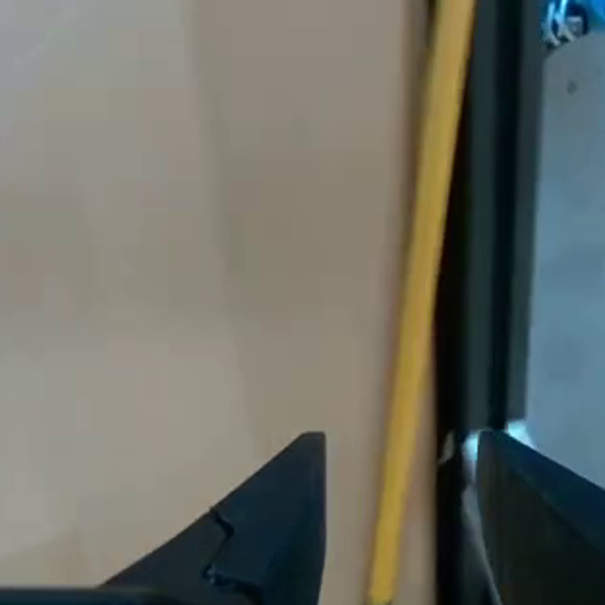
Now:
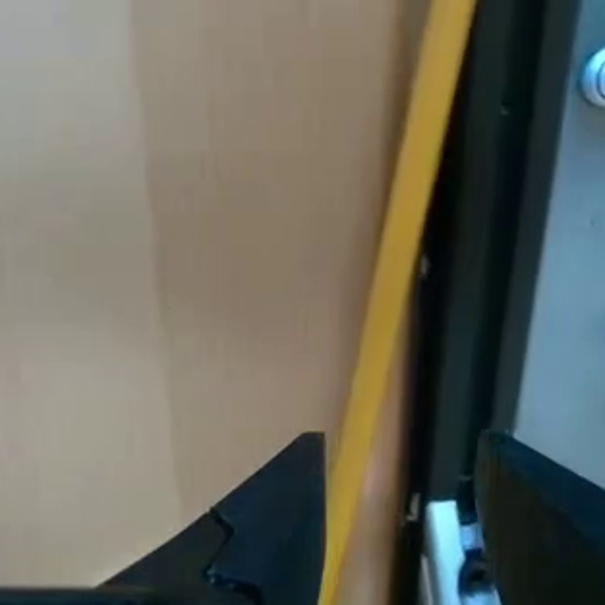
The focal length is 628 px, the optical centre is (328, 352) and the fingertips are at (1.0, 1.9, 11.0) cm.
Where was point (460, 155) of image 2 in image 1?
[469, 133]
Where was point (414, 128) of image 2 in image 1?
[433, 113]
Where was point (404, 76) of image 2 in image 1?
[420, 57]
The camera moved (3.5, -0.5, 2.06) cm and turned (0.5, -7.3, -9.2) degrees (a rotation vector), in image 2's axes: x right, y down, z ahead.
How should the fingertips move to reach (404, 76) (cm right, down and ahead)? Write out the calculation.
Same point in image 1: (420, 57)
Lens distortion: small
Without the rotation = (420, 57) rotated by (-0.5, 7.3, 9.2) degrees = (550, 80)
Parallax in x = 550 - 404 = 146 px
Pixels from centre = 550 - 328 = 222 px
Depth = (focal length * move right - pixels from centre * move ahead) / parallax = (628 * 3.5 - 222 * 2.06) / 146 = (2198 - 457.32) / 146 = 1740.68 / 146 = 11.9 cm
Right of the camera = (x - centre x) * depth / focal length = (404 - 328) * 11.9 / 628 = 1.4 cm
Down from the camera = (y - centre y) * depth / focal length = (76 - 352) * 11.9 / 628 = -5.2 cm
Offset = (right, down, depth) - fingertips = (1.4, -5.2, 11.9) - (1.0, 1.9, 11.0) = (0.4, -7.1, 0.9) cm
Would closing now pinch that exact spot? no
